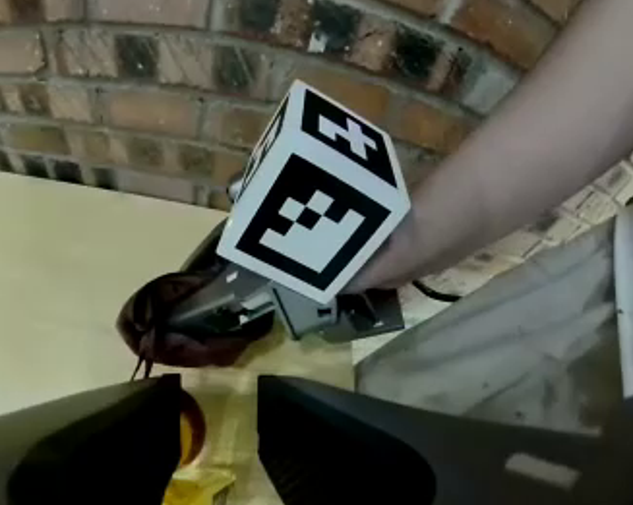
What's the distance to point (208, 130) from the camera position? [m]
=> It's about 0.291 m away.
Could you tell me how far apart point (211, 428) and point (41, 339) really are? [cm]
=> approx 19.8 cm
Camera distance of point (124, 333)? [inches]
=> Around 6.8 in.
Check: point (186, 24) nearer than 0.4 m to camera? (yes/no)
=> Yes.
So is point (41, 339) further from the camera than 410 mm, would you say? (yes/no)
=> No.
